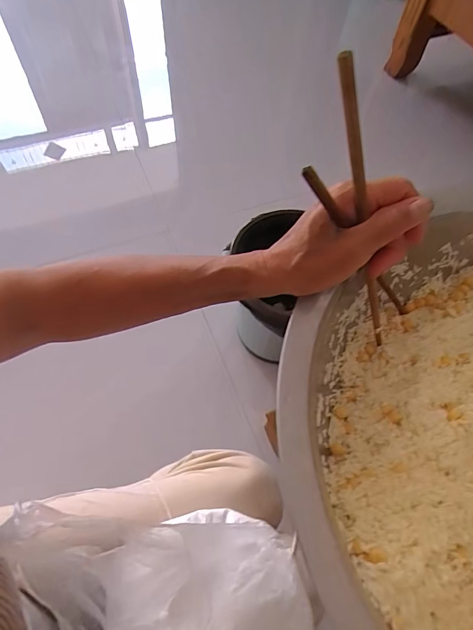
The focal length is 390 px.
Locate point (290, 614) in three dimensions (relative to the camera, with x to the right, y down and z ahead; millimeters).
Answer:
(44, 244, 316)

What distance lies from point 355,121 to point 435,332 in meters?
0.21

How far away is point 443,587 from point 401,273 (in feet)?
0.78

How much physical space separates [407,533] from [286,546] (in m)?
0.14

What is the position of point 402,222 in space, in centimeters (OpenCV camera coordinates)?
(10.3, -5.8, 24.1)

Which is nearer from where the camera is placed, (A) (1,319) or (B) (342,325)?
(A) (1,319)

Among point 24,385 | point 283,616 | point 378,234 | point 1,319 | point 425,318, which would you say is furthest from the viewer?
point 24,385

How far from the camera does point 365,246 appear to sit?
0.793ft

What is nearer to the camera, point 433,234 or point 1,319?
point 1,319

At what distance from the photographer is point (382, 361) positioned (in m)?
0.34

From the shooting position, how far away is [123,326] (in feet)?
1.00

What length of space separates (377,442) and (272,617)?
0.16m

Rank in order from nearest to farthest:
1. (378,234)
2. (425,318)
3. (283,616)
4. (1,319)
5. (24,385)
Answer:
(378,234) < (1,319) < (283,616) < (425,318) < (24,385)

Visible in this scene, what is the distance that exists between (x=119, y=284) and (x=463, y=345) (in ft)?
0.93

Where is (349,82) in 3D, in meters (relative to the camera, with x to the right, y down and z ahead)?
(0.054, -0.111, 0.185)

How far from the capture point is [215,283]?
274mm

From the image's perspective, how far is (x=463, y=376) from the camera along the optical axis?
31.1cm

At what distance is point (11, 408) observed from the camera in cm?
76.3

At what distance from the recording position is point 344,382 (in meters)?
0.34

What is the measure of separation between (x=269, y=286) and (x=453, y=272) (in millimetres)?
216

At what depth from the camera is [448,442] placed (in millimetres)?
281

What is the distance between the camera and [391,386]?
1.052 ft

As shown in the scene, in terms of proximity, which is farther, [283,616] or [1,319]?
[283,616]
